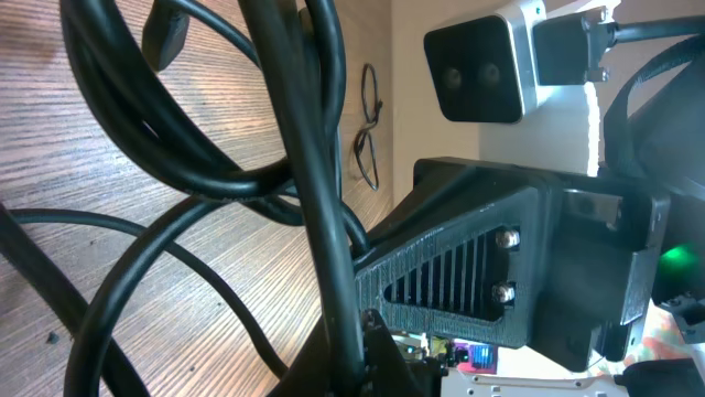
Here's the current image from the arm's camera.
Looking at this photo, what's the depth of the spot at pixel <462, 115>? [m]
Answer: 0.15 meters
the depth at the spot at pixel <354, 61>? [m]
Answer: 0.56 meters
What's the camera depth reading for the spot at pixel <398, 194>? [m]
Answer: 0.95 meters
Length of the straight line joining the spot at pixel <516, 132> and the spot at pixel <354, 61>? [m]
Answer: 0.46 meters
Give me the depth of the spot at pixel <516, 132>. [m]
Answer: 0.15 meters
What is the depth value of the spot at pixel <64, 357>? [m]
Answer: 0.16 meters
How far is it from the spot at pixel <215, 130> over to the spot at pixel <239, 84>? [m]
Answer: 0.05 meters
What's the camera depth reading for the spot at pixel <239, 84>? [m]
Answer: 0.28 meters
